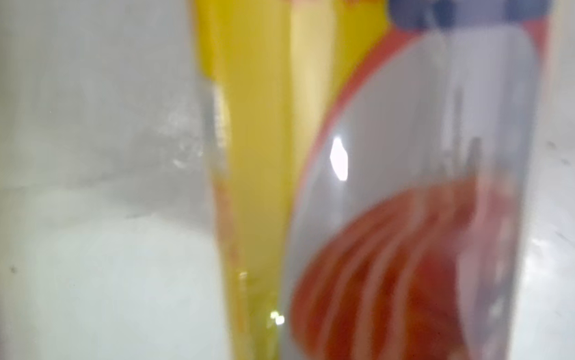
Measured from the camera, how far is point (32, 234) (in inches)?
5.07

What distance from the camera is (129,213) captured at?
0.12 m

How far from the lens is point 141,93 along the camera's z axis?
10.8 centimetres

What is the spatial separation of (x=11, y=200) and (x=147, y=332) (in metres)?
0.04

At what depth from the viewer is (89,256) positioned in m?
0.13

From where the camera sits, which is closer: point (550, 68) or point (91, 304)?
point (550, 68)

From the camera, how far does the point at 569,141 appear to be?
0.313ft

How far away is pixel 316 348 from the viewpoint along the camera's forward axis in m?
0.06

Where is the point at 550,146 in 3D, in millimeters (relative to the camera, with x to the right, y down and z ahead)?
(61, -7, 97)

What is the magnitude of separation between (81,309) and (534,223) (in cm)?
11.8

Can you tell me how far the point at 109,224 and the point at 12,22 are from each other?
1.86 inches

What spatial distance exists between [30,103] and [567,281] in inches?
5.31

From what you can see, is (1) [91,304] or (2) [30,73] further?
(1) [91,304]

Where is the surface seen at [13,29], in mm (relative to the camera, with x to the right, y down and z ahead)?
(-56, -30, 106)

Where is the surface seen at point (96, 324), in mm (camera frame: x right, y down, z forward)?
(-48, 34, 139)

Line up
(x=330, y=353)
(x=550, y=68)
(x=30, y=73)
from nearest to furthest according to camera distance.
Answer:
(x=330, y=353) < (x=550, y=68) < (x=30, y=73)

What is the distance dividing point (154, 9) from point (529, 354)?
0.13 meters

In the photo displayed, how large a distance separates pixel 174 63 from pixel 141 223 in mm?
39

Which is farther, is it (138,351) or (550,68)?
(138,351)

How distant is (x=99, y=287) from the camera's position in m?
0.13

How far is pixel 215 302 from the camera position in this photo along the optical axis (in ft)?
0.43

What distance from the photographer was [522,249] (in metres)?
0.11

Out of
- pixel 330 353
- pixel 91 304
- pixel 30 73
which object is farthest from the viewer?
pixel 91 304
